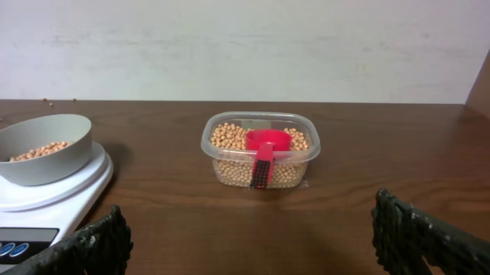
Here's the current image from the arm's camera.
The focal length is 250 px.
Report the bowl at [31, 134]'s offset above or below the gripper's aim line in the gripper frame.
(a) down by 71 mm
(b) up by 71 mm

a

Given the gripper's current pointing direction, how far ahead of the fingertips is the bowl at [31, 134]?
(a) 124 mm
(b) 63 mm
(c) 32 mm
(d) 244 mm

d

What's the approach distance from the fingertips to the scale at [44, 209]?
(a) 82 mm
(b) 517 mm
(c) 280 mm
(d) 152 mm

d

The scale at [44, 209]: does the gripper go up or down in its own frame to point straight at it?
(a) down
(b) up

a

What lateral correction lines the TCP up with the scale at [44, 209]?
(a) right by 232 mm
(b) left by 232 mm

b

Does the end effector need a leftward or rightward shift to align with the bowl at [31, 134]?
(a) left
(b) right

a

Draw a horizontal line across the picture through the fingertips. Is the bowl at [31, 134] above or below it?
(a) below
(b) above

b

